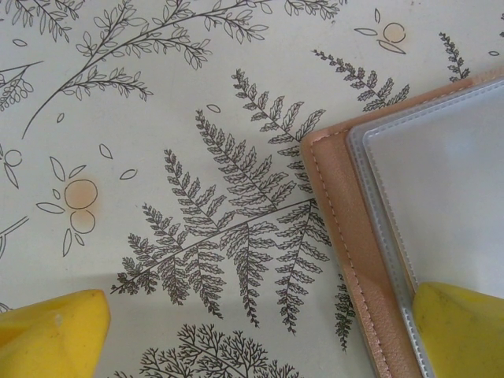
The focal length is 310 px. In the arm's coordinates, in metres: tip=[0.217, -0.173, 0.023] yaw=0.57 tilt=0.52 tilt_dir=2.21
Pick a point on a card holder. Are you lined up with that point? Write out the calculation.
Card holder: pixel (365, 234)
Going straight down, the gripper lands at: (261, 291)
Offset right in the picture ≈ 0.035 m
Offset up in the picture ≈ 0.019 m
Picture right, in the arm's axes = (cos(yaw), sin(yaw)) = (cos(0.57), sin(0.57)) = (0.842, 0.540)
Picture up, in the arm's axes = (-sin(yaw), cos(yaw)) = (-0.540, 0.842)
Move = offset right × picture right + offset up × picture up = 0.035 × (0.842, 0.540) + 0.019 × (-0.540, 0.842) = (0.019, 0.035) m
Target = tip + move = (0.217, -0.173) + (0.019, 0.035) = (0.236, -0.138) m
Distance to move = √(0.019² + 0.035²) = 0.040 m
Lined up (within 0.02 m)? 0.040 ≥ 0.02, so no
